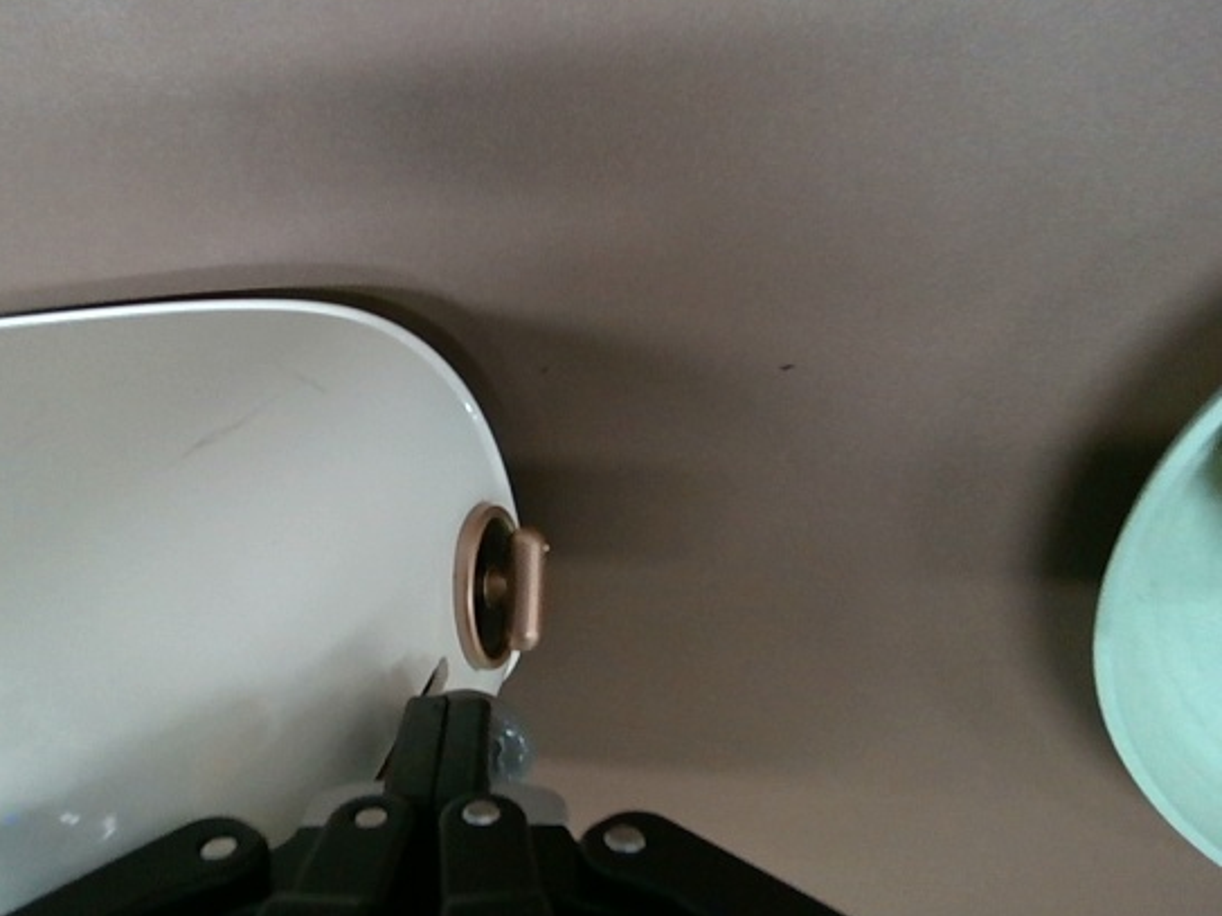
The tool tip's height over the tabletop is 10.0 cm.
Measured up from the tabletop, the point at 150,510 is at 10.2 cm.
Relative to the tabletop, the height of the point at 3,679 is 13.6 cm.
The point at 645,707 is 0.0 cm above the tabletop.
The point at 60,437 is 8.7 cm above the tabletop.
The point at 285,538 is 9.1 cm above the tabletop.
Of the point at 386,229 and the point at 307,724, the point at 386,229 is lower.
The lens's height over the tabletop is 20.6 cm.
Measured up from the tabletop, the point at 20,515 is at 11.0 cm.
